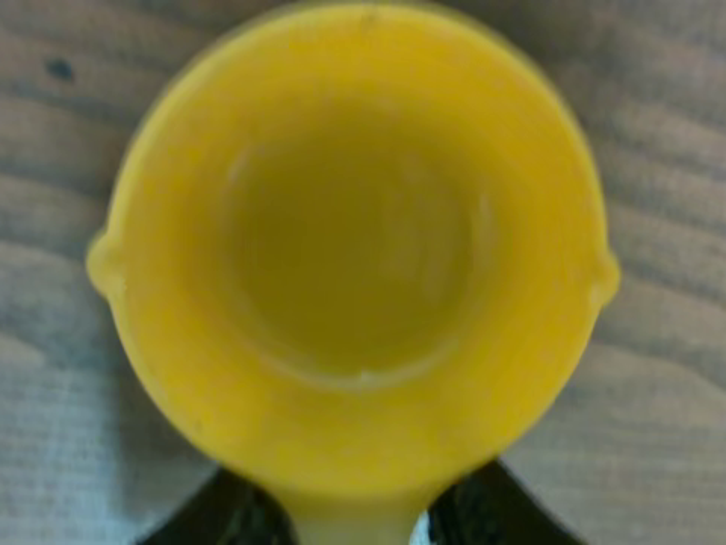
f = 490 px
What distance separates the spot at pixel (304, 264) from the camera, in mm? 88 millimeters
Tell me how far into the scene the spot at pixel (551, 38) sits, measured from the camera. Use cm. 9.0 centimeters
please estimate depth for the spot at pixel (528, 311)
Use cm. 8.2 centimeters
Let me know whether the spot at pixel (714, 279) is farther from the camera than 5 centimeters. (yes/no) Yes
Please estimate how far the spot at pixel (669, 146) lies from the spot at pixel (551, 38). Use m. 0.032 meters
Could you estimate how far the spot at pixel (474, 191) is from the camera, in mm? 85 millimeters
